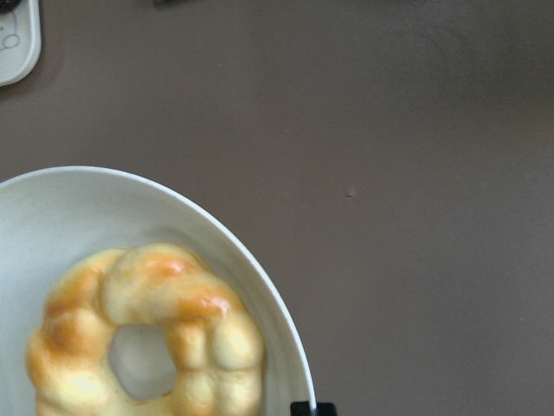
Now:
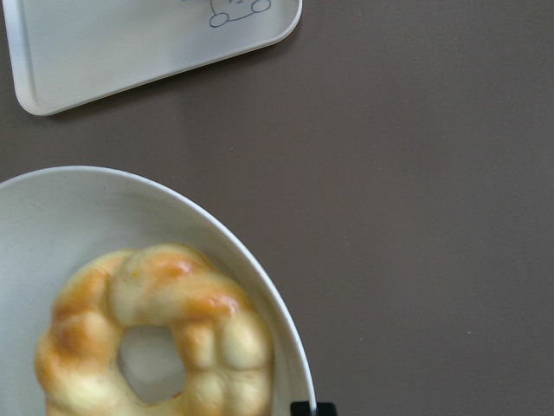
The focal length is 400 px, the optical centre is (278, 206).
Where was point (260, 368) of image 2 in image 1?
moved
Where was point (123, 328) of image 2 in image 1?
moved
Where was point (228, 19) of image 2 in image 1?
out of view
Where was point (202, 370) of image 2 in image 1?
moved
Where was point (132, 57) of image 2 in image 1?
out of view
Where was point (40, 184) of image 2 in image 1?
moved
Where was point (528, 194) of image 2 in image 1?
hidden
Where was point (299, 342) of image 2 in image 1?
moved
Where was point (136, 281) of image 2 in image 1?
moved
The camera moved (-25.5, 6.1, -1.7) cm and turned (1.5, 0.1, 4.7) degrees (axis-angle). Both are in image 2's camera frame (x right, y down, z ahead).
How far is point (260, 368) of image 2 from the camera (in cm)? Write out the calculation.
Same point in image 1: it moved, so can't triangulate
Estimated depth ~ 15.7 cm
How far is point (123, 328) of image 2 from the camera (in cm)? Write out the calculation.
Same point in image 1: it moved, so can't triangulate
Estimated depth ~ 17.4 cm
